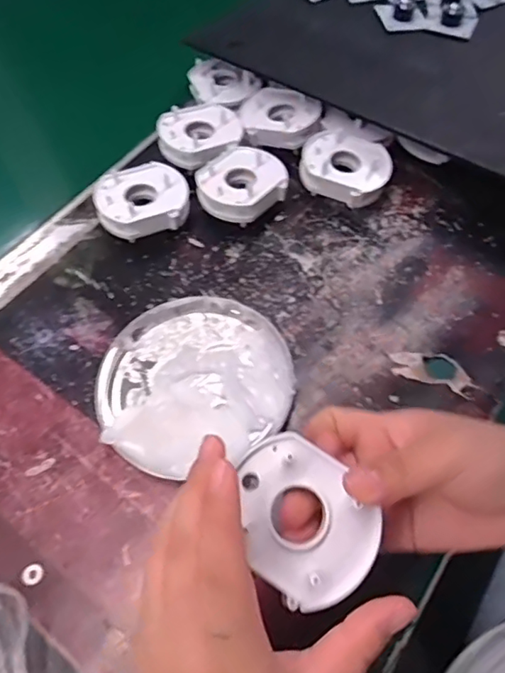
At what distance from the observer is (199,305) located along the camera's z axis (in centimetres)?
40.3

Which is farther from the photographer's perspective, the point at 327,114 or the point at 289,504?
the point at 327,114

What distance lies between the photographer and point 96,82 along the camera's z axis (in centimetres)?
90.6

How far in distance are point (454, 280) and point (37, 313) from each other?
319 mm

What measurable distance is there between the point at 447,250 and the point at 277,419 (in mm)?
193

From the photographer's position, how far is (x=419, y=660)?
552 mm

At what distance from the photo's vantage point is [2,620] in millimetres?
299

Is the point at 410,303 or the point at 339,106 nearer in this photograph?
the point at 410,303

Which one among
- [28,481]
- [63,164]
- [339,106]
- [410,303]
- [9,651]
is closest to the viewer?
[9,651]

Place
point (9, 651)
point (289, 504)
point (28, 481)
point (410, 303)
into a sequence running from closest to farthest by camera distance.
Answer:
1. point (289, 504)
2. point (9, 651)
3. point (28, 481)
4. point (410, 303)

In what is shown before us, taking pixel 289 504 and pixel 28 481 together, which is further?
pixel 28 481

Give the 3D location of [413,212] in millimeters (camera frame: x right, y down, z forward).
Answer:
(135, -104, 442)

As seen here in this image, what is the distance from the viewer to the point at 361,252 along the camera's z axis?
0.423 m

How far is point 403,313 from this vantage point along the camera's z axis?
1.302 feet

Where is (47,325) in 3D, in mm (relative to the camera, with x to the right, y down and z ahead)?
(-152, -9, 410)

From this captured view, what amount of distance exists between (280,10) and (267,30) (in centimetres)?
4.3

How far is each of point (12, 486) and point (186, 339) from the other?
0.145 m

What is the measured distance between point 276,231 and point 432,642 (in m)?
0.437

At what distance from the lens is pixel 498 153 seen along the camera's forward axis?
1.323ft

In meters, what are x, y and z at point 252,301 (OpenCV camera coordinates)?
(0.000, -0.027, 0.409)

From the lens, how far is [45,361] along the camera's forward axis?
1.300 ft

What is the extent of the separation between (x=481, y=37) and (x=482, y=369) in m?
0.322

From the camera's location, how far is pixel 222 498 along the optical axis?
0.664 ft
